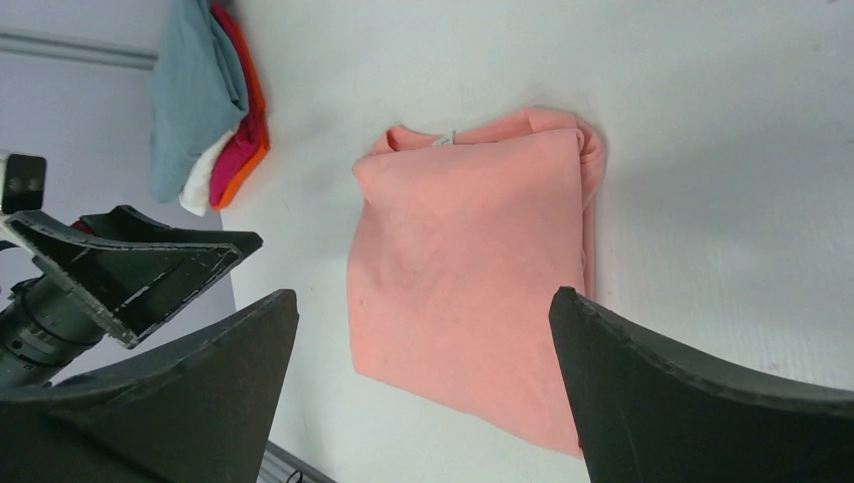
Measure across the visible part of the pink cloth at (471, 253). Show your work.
True size ≈ 22.3 cm
Edge pixels: (459, 409), (481, 128)
Apparent size = √((481 - 459)² + (409 - 128)²) = 282 px
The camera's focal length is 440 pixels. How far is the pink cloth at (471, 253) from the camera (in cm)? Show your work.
Distance from the camera = focal length · true size / apparent size = 440 · 22.3 / 282 = 34.8 cm
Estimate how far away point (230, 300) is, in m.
0.80
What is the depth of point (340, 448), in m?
0.55
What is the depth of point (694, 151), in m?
0.24
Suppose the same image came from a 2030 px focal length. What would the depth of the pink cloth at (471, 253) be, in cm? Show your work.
Distance from the camera = focal length · true size / apparent size = 2030 · 22.3 / 282 = 160.5 cm
